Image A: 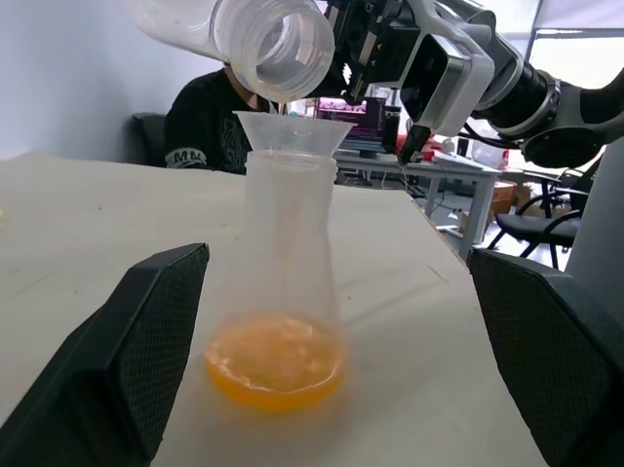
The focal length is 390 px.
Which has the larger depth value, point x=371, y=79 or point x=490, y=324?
point x=371, y=79

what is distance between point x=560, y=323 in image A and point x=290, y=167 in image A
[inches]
4.5 inches

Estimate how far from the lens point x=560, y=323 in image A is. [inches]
2.6 inches

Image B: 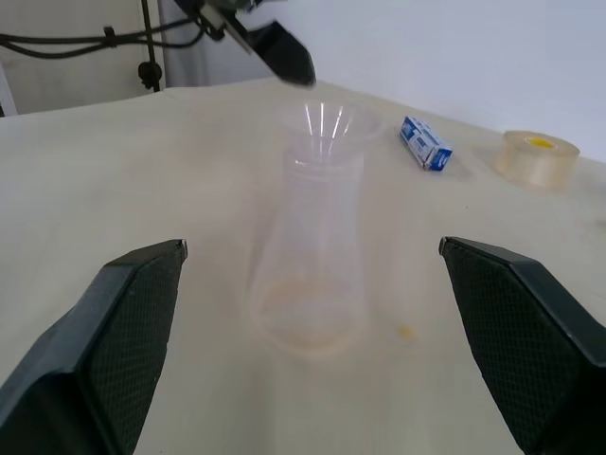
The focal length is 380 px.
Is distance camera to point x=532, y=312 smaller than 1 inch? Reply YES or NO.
NO

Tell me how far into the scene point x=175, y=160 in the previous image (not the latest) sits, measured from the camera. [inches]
37.6 inches

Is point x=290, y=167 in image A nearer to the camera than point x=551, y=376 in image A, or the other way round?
point x=551, y=376 in image A

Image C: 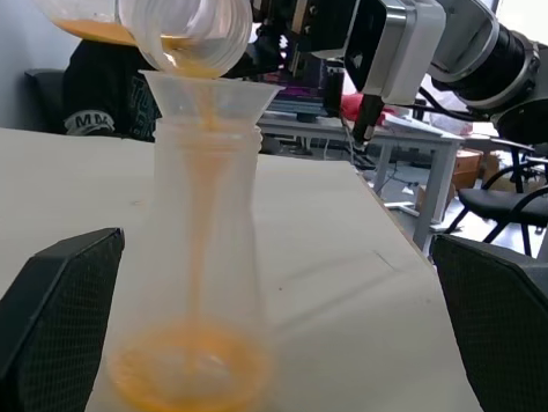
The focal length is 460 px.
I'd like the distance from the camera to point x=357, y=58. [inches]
8.7 inches

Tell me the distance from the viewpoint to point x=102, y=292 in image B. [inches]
2.6 inches

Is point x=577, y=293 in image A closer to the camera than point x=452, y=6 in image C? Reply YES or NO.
YES

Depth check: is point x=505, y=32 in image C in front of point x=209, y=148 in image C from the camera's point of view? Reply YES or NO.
NO

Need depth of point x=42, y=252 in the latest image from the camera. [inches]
3.0 inches

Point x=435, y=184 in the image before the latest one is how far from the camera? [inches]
19.5 inches

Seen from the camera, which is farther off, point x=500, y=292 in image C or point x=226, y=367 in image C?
point x=226, y=367 in image C

